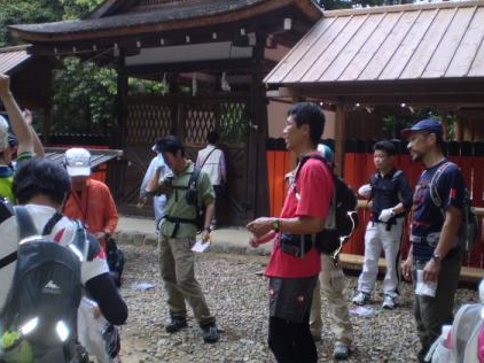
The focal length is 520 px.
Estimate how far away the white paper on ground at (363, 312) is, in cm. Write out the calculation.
Edges: (350, 312), (375, 310)
True span ≈ 26.2 cm
Apparent span = √((375 − 350)² + (312 − 310)²) = 25 px
Depth = focal length × true span / apparent span = 520 × 26.2 / 25 = 545.0 cm
